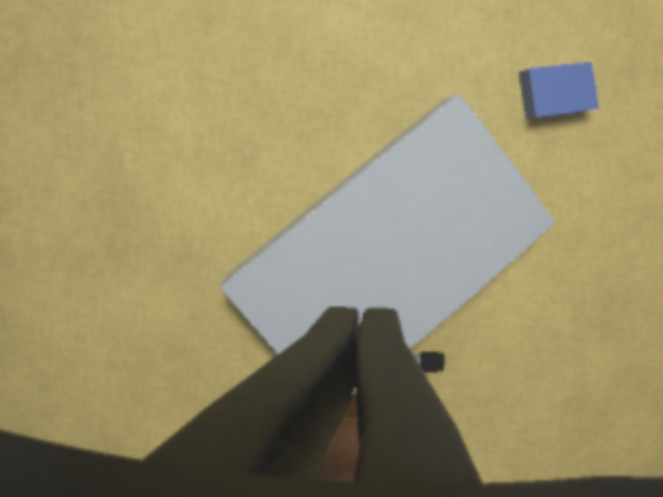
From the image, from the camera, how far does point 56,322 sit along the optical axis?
447 mm

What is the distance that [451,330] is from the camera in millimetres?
469

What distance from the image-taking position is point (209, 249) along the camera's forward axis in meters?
0.45

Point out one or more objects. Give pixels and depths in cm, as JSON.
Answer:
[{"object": "box", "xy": [398, 234], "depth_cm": 40.3}, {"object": "plug", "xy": [430, 360], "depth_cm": 46.1}, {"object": "block", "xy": [558, 88], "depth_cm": 42.5}]

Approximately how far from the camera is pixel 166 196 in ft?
1.44

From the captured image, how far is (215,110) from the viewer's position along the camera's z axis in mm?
433

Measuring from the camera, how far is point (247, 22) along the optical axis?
42.5 centimetres

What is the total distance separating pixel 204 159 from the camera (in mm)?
437
